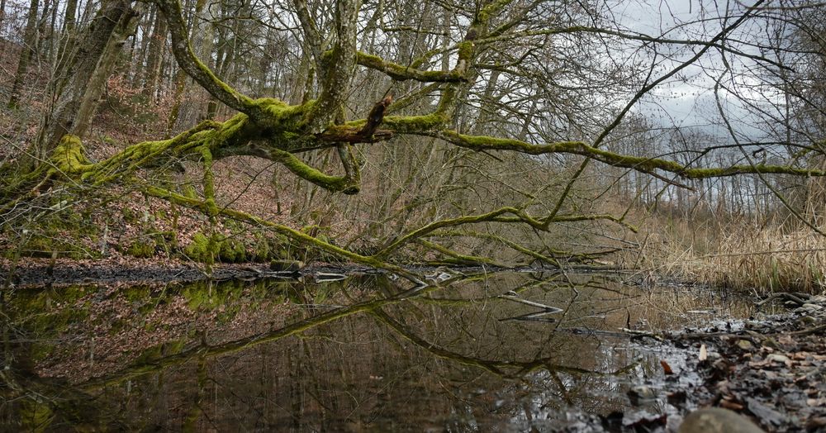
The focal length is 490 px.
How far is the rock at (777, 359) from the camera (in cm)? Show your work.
Endpoints: (767, 355), (791, 362)
Actual span ~ 14.9 cm
Span in the image = sqrt((791 - 767)**2 + (362 - 355)**2) = 25 px
Distance = focal length * actual span / span in the image = 490 * 14.9 / 25 = 292.0 cm
